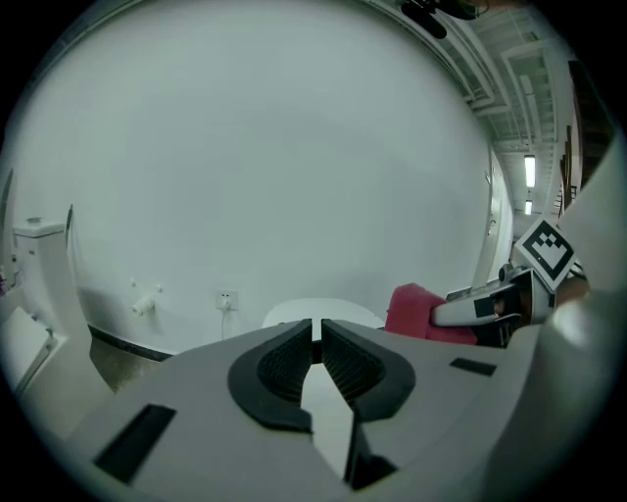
Estimate the distance that separates the spot at [381, 185] and the spot at [389, 218]. Use m. Roughly is fine.
approximately 0.15 m
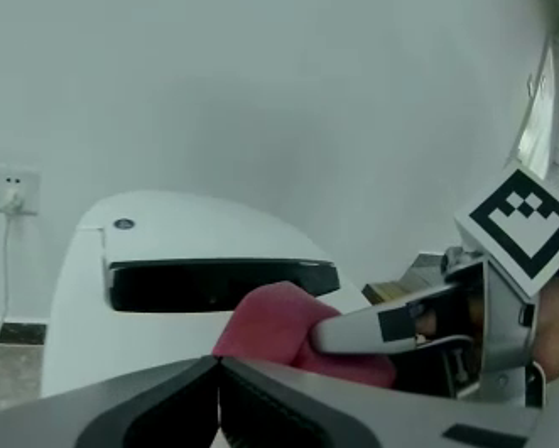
Estimate the distance that separates the spot at [276, 156] and the spot at [178, 154]. Use m. Roughly is fine.
approximately 0.22 m
